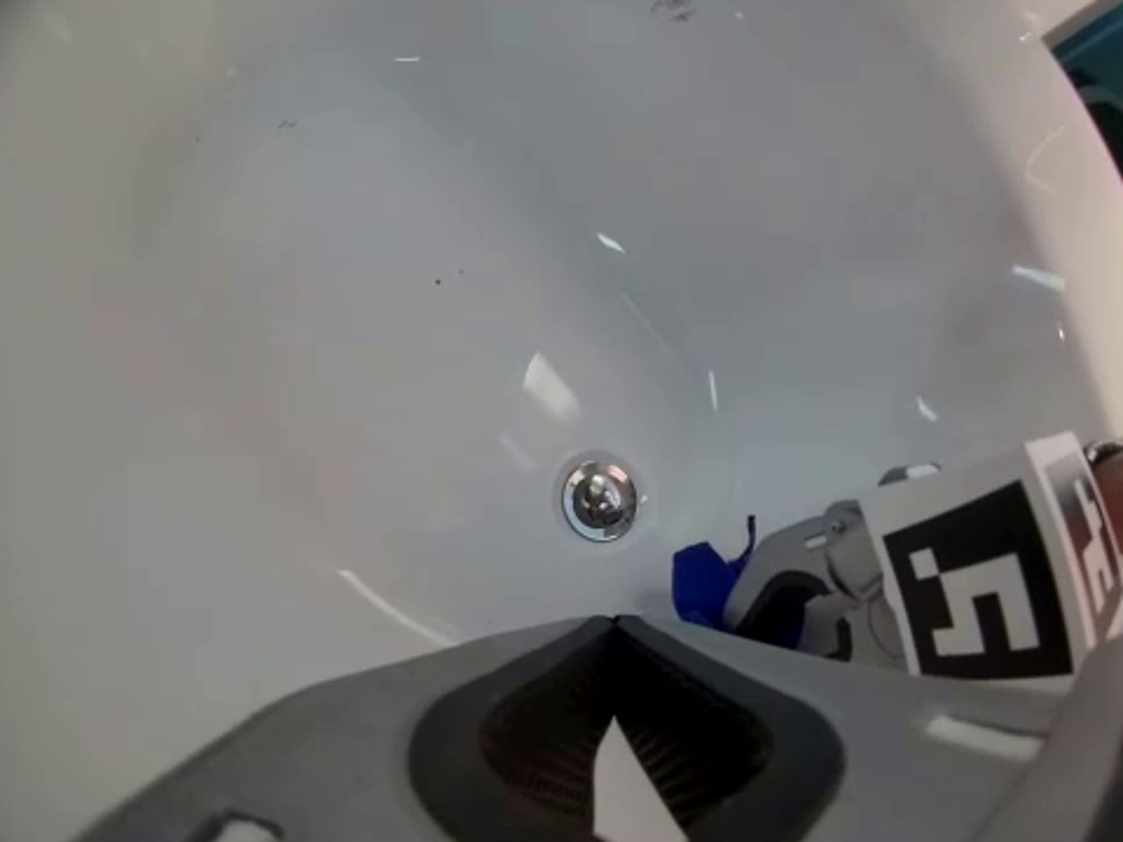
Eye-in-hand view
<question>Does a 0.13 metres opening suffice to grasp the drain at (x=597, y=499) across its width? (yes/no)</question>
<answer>Yes</answer>
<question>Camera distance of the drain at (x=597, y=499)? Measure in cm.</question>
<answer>35.6</answer>
